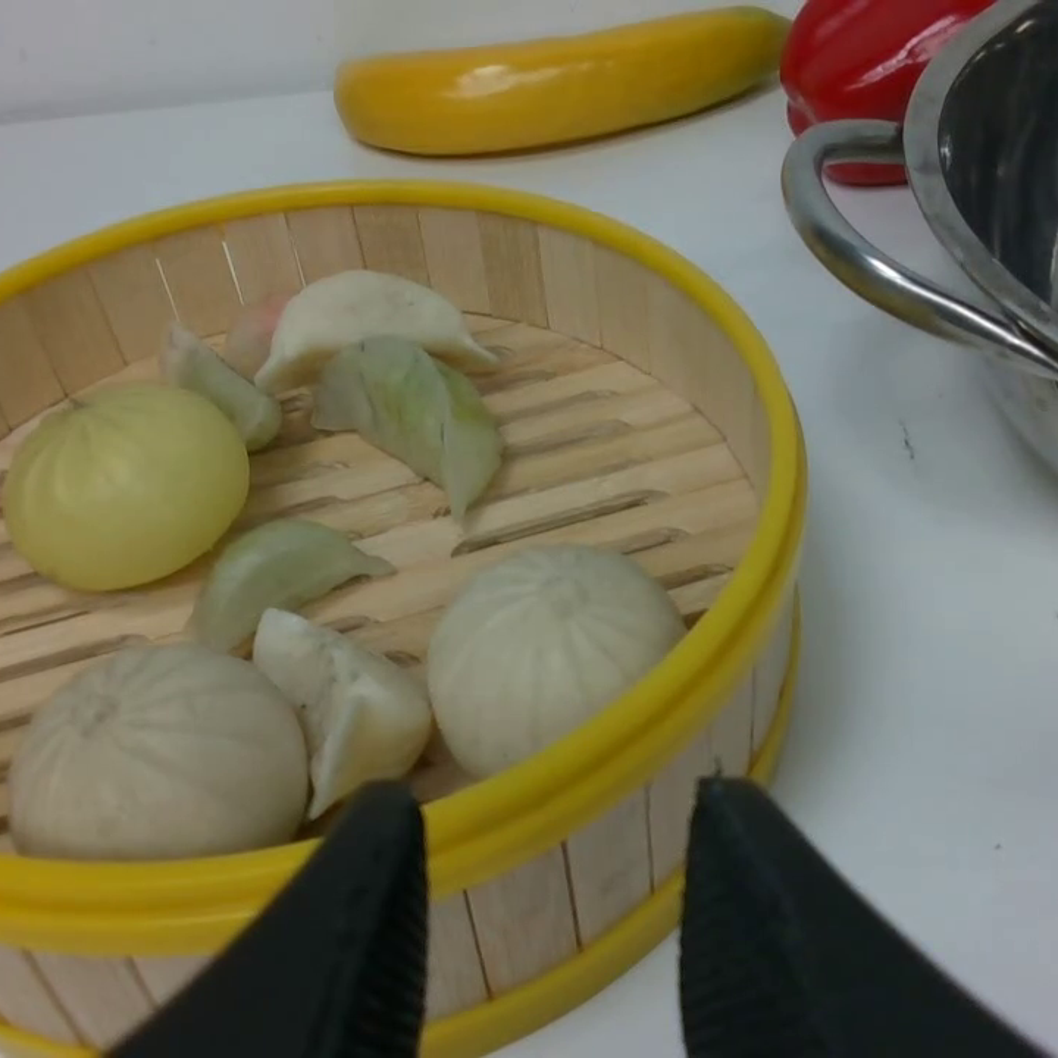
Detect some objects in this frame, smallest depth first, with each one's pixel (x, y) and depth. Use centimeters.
- white dumpling: [185, 750]; 22.9 cm
- white dumpling: [538, 642]; 23.9 cm
- white dumpling: [365, 719]; 24.4 cm
- yellow-green round bun: [127, 485]; 28.6 cm
- pale green vegetable piece: [285, 563]; 29.2 cm
- pale green vegetable piece: [415, 407]; 32.2 cm
- white dumpling: [335, 312]; 33.6 cm
- pale green vegetable piece: [187, 362]; 34.6 cm
- red bell pepper: [841, 59]; 43.0 cm
- yellow banana: [540, 93]; 47.7 cm

